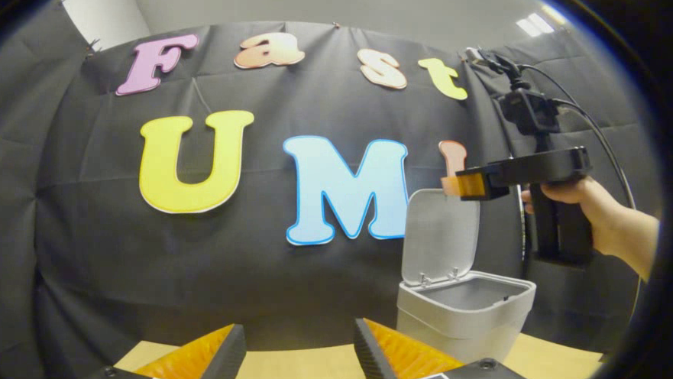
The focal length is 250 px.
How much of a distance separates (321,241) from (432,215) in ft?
1.075

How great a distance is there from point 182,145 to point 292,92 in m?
0.428

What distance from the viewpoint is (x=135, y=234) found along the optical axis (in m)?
0.527

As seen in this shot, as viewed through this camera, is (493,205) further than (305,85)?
Yes

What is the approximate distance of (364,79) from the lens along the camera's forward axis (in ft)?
2.970

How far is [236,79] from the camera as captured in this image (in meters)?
0.764

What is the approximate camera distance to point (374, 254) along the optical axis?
0.725 meters

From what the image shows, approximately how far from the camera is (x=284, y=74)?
0.819 m

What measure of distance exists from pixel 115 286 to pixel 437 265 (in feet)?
3.051

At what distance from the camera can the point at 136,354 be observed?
0.362 metres

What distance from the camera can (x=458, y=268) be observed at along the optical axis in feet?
1.739

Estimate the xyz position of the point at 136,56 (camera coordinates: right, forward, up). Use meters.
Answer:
(-0.831, 0.660, 0.735)

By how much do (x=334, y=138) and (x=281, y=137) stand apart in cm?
17.4

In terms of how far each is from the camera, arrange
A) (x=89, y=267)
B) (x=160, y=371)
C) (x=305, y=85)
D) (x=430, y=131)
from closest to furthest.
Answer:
(x=160, y=371) < (x=89, y=267) < (x=305, y=85) < (x=430, y=131)

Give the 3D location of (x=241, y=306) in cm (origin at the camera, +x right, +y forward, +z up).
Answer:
(-26.1, 58.1, -37.5)

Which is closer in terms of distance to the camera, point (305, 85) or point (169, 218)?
point (169, 218)

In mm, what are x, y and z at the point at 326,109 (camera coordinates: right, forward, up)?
(-26, 821, 320)

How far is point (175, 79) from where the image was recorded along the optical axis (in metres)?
0.698

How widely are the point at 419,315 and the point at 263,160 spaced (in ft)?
2.008

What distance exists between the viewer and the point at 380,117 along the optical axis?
2.875ft

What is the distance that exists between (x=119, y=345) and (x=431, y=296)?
101.5 cm

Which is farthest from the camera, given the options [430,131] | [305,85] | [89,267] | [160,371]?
[430,131]

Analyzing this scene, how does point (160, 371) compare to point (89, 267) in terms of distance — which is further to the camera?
point (89, 267)
